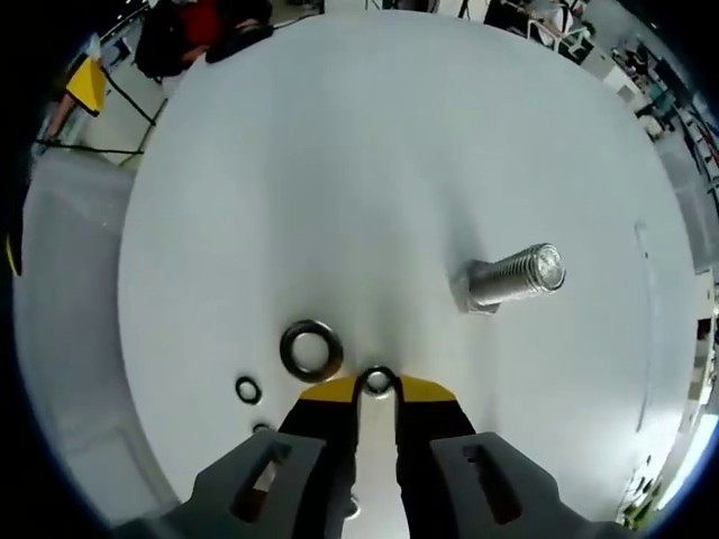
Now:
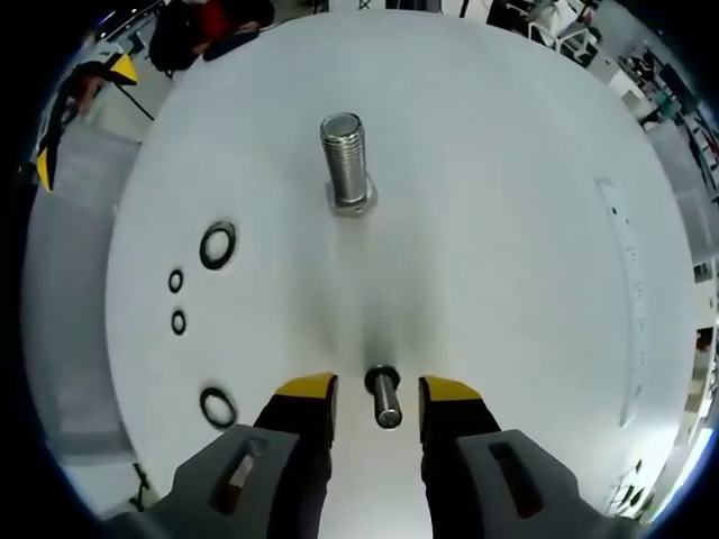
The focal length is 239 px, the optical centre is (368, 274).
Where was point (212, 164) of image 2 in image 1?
[266, 224]
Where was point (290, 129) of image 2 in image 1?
[378, 182]
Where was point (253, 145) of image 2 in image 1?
[328, 201]
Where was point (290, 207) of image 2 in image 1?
[409, 303]
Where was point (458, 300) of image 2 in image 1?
[553, 374]
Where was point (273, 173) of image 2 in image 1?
[374, 252]
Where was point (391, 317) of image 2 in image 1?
[509, 401]
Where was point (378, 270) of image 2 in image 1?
[501, 364]
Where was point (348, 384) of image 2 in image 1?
hidden
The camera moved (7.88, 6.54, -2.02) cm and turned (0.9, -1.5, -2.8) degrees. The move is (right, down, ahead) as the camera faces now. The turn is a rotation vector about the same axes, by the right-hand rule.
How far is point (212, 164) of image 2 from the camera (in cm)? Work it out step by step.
In image 1: (266, 224)
Lens distortion: too large to triangulate
Depth ≈ 16.2 cm
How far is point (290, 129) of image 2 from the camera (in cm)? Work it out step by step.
In image 1: (378, 182)
Lens distortion: too large to triangulate
Depth ≈ 16.6 cm
